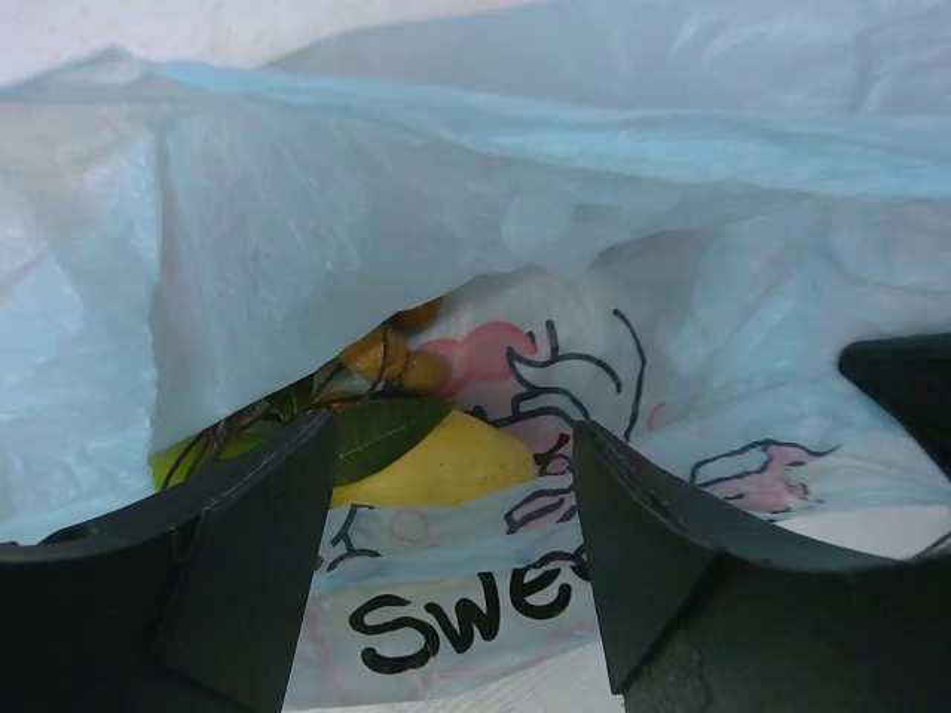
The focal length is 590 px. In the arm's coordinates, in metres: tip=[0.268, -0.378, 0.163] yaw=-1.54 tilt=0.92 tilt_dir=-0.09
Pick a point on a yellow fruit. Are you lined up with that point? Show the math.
Yellow fruit: pixel (467, 459)
Spot straight below the gripper: (428, 411)
Gap right in the picture ≈ 0.014 m
Gap up in the picture ≈ -0.017 m
Picture right, in the arm's axes = (cos(yaw), sin(yaw)) = (cos(-1.54), sin(-1.54)) = (0.031, -1.000)
Picture up, in the arm's axes = (-sin(yaw), cos(yaw)) = (1.000, 0.031)
Move = gap right · picture right + gap up · picture up = 0.014 · (0.031, -1.000) + (-0.017) · (1.000, 0.031) = (-0.017, -0.015) m
Goal = tip + move = (0.268, -0.378) + (-0.017, -0.015) = (0.251, -0.393) m
Distance to move = √((-0.017)² + (-0.015)²) = 0.023 m
Lined up (within 0.02 m)? 0.023 ≥ 0.02, so no
